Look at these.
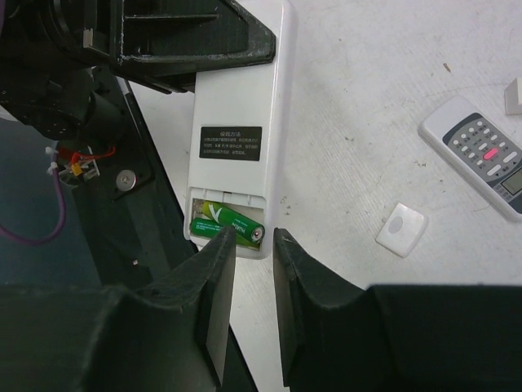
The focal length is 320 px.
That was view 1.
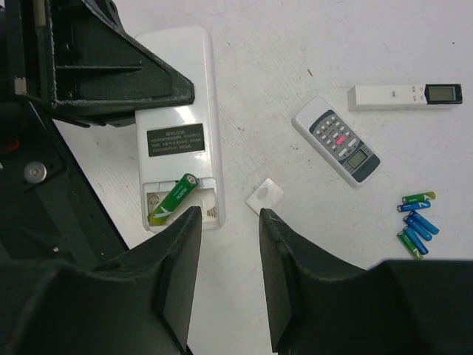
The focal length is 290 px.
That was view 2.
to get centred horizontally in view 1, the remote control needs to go left.
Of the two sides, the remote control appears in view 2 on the right.
